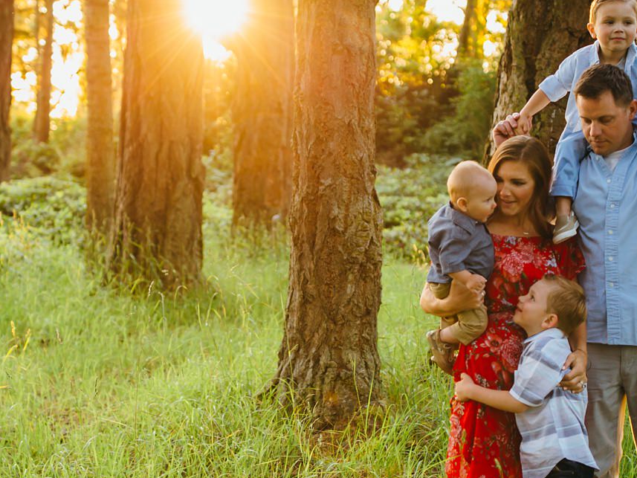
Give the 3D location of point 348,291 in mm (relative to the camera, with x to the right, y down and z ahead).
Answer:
(160, 285, 4342)

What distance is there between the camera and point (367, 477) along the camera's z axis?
3.80 m

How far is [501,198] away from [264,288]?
4899 millimetres

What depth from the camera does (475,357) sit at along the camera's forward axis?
9.20 feet

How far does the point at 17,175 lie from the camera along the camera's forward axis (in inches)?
874

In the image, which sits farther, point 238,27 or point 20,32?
point 20,32

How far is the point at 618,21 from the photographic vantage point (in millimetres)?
3111

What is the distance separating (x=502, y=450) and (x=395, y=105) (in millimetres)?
19589

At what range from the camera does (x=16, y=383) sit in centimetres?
502

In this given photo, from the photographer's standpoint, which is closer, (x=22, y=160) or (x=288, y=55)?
(x=288, y=55)

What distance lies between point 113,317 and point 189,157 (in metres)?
1.74

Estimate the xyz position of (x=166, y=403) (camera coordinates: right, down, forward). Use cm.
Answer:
(-86, 93, 458)

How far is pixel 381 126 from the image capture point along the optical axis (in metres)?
22.3

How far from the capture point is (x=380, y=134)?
72.6ft

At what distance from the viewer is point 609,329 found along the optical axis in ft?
9.14

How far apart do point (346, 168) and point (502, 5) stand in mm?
21917

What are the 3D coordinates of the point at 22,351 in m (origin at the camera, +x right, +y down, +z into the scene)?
(-2.13, 0.81, 5.86)

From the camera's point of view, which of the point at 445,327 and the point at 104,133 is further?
the point at 104,133

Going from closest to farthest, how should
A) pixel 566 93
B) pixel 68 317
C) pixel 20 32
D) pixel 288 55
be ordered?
pixel 566 93 < pixel 68 317 < pixel 288 55 < pixel 20 32

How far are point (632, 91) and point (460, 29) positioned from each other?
24.6 metres

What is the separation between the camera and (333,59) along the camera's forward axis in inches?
171

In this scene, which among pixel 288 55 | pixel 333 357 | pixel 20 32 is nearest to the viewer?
pixel 333 357

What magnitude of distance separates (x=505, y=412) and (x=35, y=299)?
5225 mm
